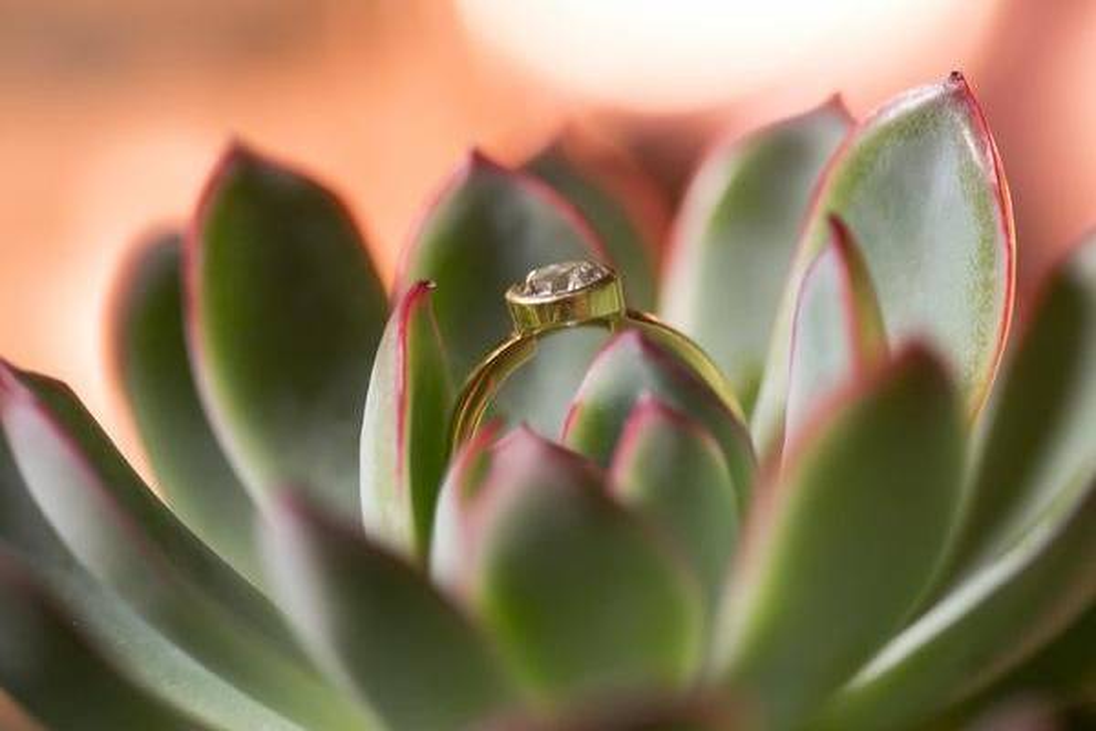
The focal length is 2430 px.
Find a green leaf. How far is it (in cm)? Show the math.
Position in the image: (916, 238)
Edge pixels: (777, 446), (963, 81)
Size in the image = sqrt((963 - 777)^2 + (446 - 81)^2) = 410 px
Actual size: about 2.7 cm
Distance from the camera = focal length * actual size / size in the image = 2430 * 2.7 / 410 = 16.0 cm
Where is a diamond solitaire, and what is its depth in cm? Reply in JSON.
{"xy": [565, 296], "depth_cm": 16.4}
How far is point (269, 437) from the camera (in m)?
0.179
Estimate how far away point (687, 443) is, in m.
0.144
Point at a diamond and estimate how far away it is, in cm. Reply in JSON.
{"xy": [561, 278], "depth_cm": 16.6}
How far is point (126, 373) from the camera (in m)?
0.182
